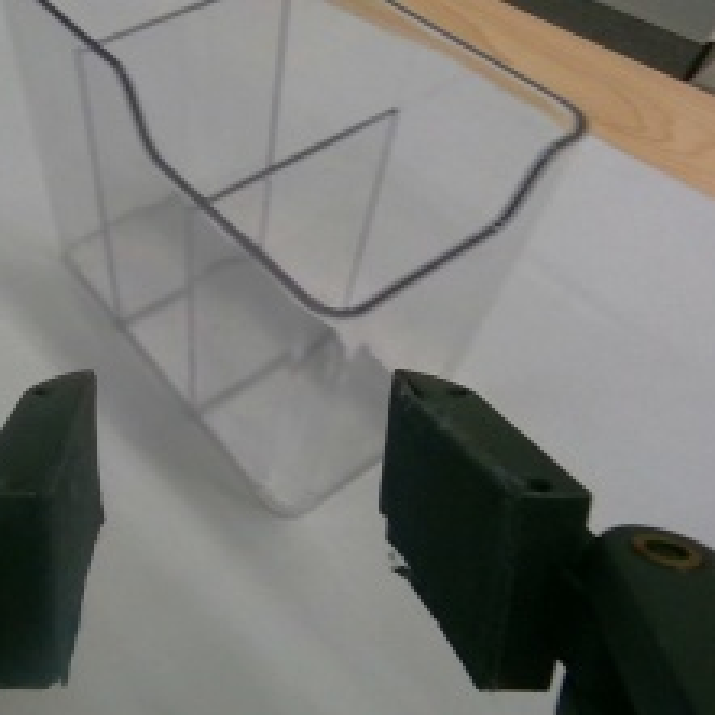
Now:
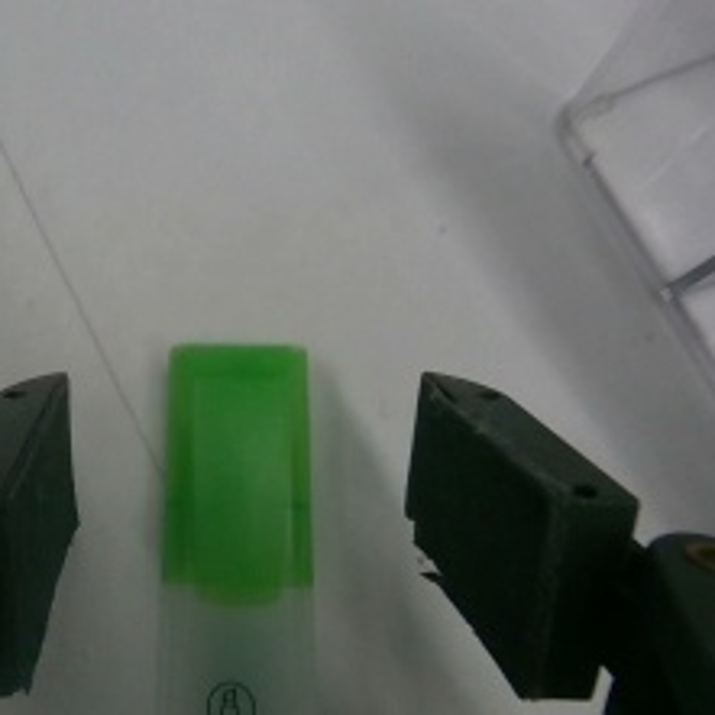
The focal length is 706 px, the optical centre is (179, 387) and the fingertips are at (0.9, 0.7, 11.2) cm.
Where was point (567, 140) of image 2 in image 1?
[68, 265]
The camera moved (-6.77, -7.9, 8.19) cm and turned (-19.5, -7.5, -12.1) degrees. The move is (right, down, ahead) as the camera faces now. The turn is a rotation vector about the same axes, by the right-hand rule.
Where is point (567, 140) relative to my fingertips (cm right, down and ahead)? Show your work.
Same point in image 1: (68, 265)
Lens distortion: small
Without the rotation = (68, 265) rotated by (19.5, 7.5, 12.1) degrees = (212, -19)
Shift in x = 212 - 567 = -355 px
Pixels from centre = 212 - 179 = 33 px
Depth = (focal length * move right - pixels from centre * move ahead) / shift = (706 * (-6.77) - 33 * 8.19) / (-355) = (-4779.62 - 270.27) / (-355) = -5049.89 / (-355) = 14.2 cm
Right of the camera = (x - centre x) * depth / focal length = (567 - 179) * 14.2 / 706 = 7.8 cm
Down from the camera = (y - centre y) * depth / focal length = (140 - 387) * 14.2 / 706 = -5.0 cm
Offset = (right, down, depth) - fingertips = (7.8, -5.0, 14.2) - (0.9, 0.7, 11.2) = (6.9, -5.7, 3.0) cm
Between the fingers? no
